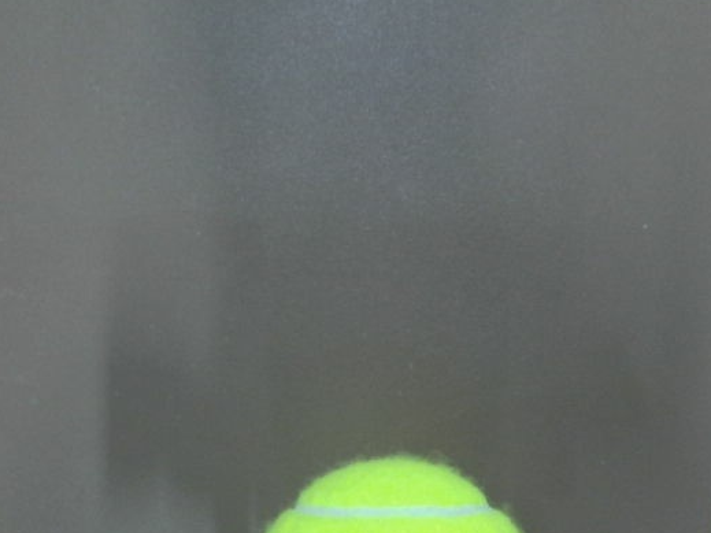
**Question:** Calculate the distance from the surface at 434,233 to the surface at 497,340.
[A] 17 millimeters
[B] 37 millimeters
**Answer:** [B] 37 millimeters

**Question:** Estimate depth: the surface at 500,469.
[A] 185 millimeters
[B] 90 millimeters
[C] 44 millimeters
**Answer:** [A] 185 millimeters

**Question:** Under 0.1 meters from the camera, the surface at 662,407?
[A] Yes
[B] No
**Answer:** [B] No

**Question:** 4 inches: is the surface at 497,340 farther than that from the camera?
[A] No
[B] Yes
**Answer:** [B] Yes

